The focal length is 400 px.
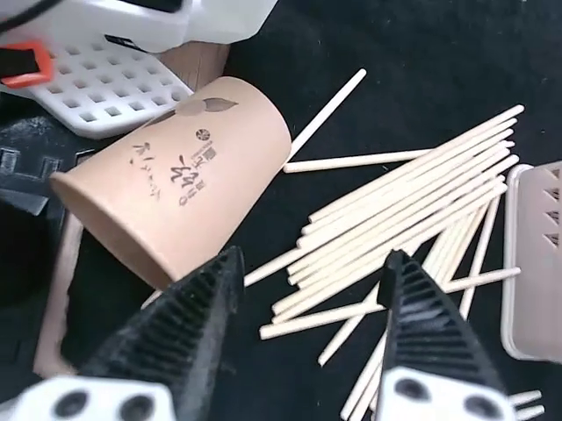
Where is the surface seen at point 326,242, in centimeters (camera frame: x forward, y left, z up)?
(23.6, -3.0, -2.2)

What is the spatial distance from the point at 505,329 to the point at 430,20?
0.725 ft

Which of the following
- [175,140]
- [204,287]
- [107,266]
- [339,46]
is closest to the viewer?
[204,287]

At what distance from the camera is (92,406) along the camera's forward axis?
71 mm

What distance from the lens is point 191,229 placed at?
0.491 feet

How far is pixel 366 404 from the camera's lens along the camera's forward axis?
232 millimetres

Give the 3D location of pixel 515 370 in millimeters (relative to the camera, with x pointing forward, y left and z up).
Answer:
(277, -166, -115)

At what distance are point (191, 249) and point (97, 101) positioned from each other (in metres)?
0.09

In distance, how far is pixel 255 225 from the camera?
0.729 feet

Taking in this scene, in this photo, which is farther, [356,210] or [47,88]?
[356,210]

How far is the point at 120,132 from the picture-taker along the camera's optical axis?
0.636ft

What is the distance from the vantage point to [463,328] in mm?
93

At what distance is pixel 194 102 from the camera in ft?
0.56

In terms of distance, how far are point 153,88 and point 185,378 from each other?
154mm

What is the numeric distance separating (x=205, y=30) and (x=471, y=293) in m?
0.23

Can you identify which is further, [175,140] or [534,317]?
[534,317]

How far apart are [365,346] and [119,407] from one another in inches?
7.54

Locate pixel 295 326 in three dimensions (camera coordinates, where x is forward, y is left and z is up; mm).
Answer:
(223, -11, -68)

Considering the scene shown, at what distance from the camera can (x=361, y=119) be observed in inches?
9.93

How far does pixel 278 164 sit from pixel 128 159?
0.229 feet

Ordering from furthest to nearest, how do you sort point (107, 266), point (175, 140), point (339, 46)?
point (339, 46) > point (107, 266) > point (175, 140)

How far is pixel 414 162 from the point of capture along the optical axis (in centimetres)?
26.3
